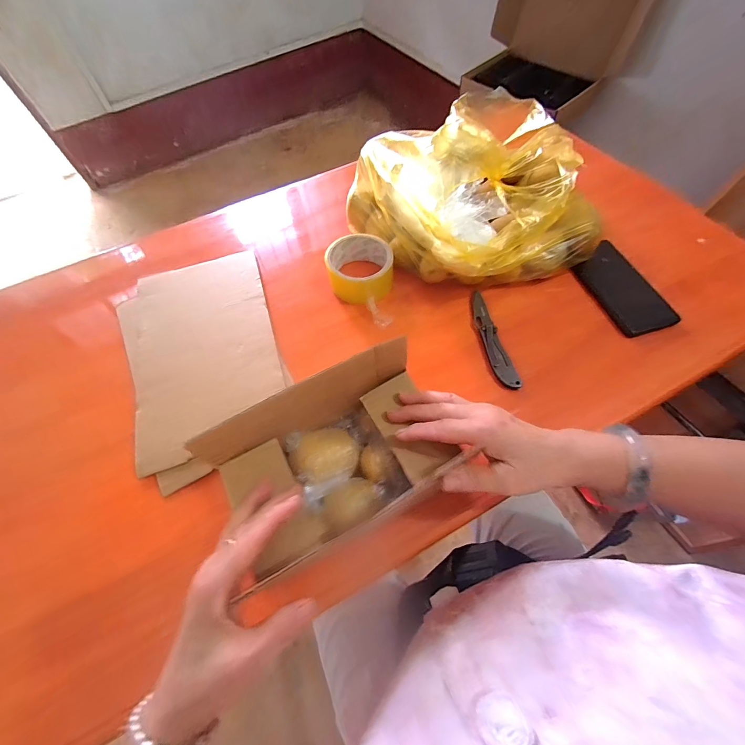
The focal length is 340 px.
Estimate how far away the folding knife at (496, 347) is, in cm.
44.1
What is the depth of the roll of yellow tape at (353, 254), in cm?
49.8
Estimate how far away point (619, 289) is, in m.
0.47
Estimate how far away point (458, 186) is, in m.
0.42
